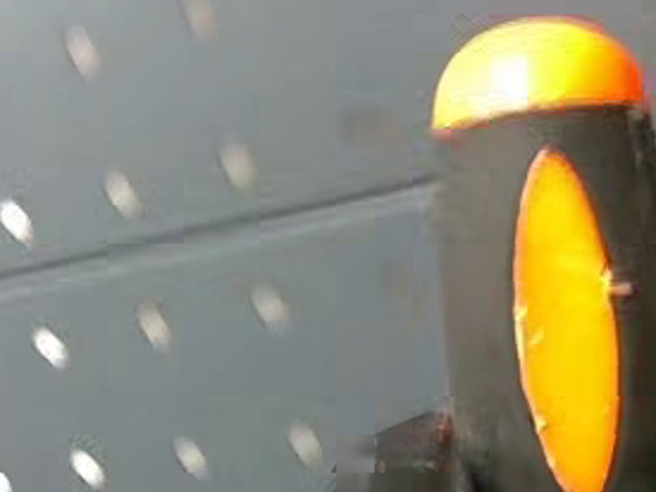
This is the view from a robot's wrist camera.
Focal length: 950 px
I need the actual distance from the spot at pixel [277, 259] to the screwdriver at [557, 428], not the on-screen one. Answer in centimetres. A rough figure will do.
8 centimeters
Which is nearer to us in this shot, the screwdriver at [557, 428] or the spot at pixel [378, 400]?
the screwdriver at [557, 428]
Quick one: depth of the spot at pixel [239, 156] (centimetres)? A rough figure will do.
16 centimeters
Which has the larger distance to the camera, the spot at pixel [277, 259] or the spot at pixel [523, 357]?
the spot at pixel [277, 259]
